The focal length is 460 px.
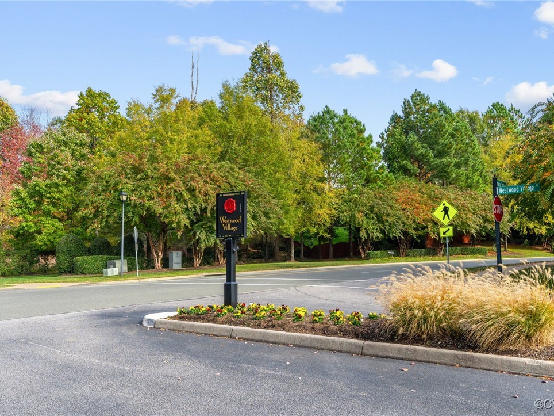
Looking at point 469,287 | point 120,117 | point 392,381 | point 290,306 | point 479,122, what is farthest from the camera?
point 479,122

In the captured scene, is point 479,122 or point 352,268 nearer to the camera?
point 352,268

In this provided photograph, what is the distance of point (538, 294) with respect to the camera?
20.7ft

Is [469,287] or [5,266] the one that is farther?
[5,266]

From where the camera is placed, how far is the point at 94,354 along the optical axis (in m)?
7.07

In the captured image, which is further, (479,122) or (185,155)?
(479,122)

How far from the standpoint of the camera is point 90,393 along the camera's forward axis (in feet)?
17.0

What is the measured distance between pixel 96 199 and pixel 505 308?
25465mm

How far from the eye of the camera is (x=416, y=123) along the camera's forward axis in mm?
49519

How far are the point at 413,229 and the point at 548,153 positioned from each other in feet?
95.1

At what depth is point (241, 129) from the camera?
3382 cm

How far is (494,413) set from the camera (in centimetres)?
441

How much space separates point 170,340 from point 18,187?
101ft

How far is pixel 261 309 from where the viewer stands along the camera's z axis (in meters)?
9.04

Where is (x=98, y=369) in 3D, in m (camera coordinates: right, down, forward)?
(-2.36, 2.14, 6.19)

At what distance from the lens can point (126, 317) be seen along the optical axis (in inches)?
418

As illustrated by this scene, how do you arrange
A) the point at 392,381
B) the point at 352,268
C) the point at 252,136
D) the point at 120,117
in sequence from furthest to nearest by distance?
1. the point at 120,117
2. the point at 252,136
3. the point at 352,268
4. the point at 392,381

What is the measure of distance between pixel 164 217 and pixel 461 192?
29863 millimetres

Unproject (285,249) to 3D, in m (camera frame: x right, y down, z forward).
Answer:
(0.89, 4.40, 49.40)

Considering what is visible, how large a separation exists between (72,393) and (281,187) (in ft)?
95.9

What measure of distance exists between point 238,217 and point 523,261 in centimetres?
553

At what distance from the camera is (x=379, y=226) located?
129 feet

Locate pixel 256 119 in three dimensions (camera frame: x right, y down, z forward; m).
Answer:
(-1.53, -6.44, 34.06)
